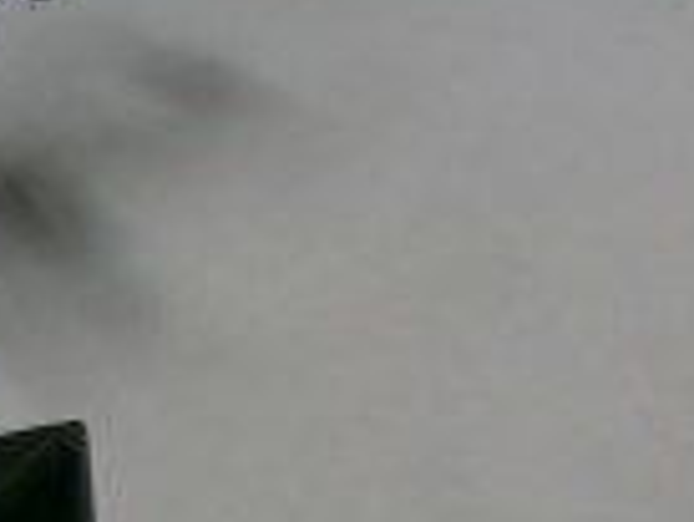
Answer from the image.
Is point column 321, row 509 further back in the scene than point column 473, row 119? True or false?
false
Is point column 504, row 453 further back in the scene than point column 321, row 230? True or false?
false
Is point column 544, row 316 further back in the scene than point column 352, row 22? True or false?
false
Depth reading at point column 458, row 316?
10.2 in
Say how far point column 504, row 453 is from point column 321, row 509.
1.6 in
